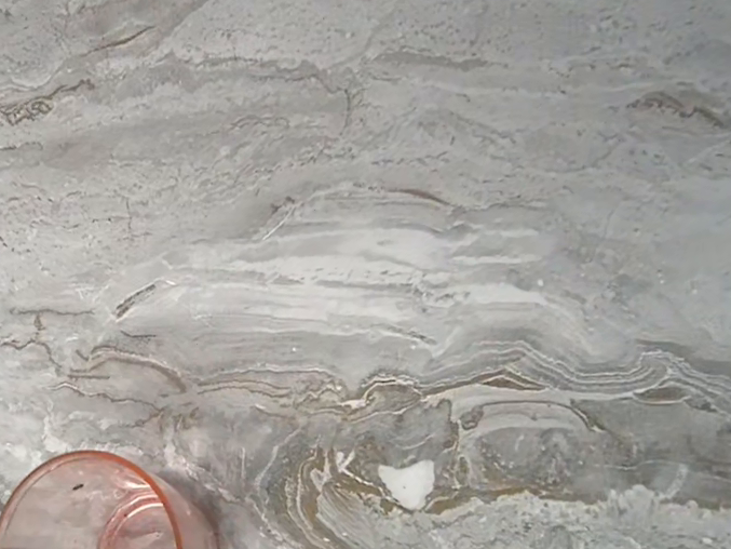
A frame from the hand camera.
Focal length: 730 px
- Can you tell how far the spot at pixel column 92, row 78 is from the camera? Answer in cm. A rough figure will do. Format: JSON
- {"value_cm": 37}
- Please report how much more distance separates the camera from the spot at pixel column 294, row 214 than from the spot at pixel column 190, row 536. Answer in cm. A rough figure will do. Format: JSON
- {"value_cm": 6}
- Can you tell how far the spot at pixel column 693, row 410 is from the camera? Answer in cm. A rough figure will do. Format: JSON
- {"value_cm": 30}
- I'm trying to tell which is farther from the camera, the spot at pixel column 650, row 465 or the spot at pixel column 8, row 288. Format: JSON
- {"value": "spot at pixel column 8, row 288"}
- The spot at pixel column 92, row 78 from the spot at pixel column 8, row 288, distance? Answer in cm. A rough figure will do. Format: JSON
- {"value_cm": 11}
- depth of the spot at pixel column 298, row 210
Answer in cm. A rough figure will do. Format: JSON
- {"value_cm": 34}
